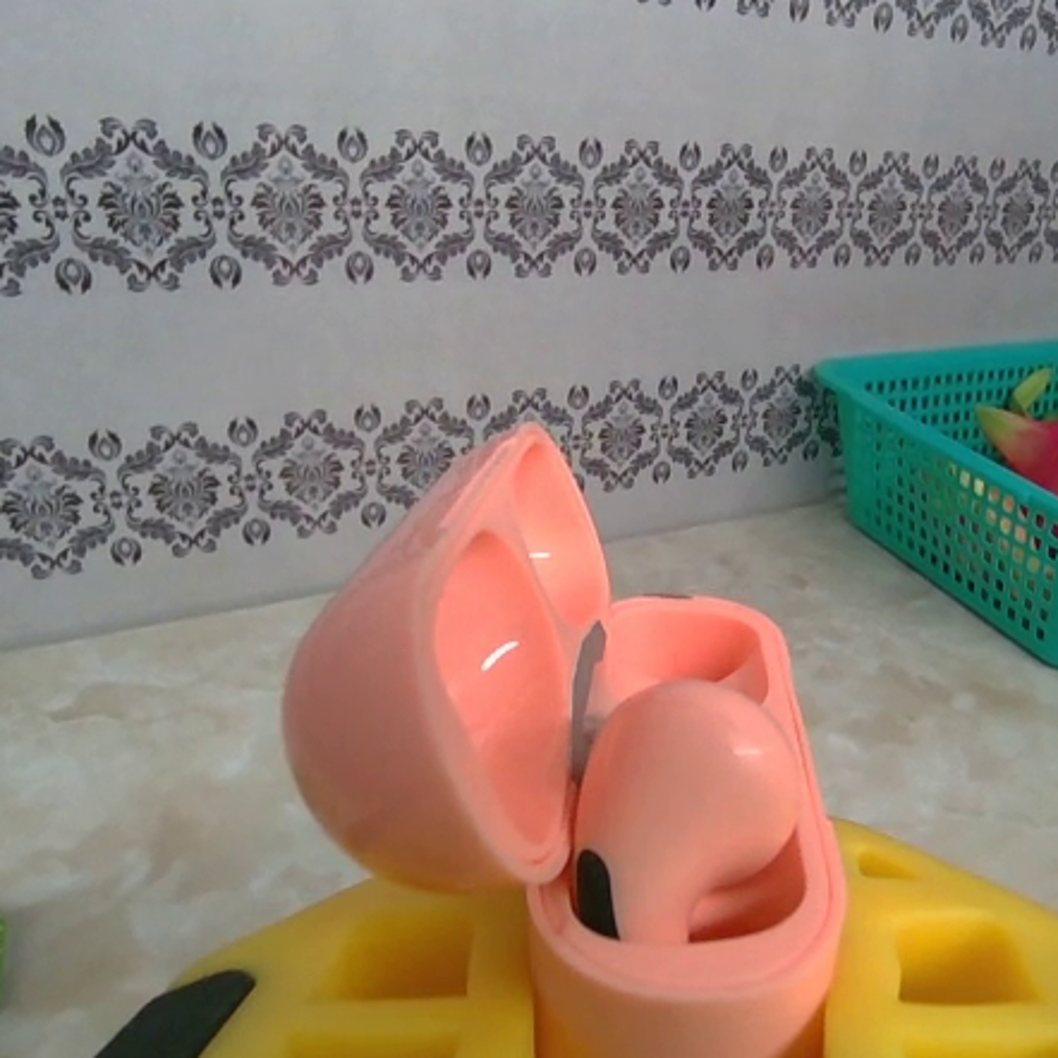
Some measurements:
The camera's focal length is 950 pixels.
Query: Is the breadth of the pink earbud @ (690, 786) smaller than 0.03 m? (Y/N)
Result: Y
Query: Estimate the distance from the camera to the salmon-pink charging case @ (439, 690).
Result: 0.057 m
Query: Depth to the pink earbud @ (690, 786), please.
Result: 0.060 m
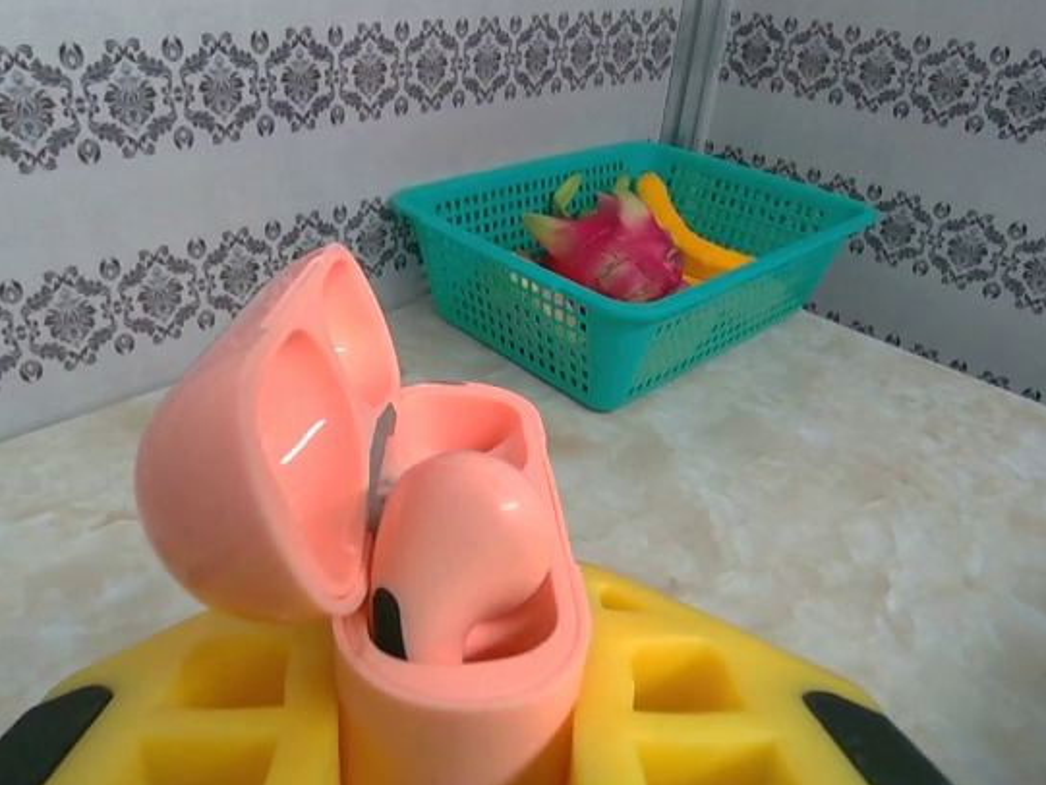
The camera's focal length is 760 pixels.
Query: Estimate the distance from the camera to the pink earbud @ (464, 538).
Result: 0.061 m
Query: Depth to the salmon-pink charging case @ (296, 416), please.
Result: 0.072 m
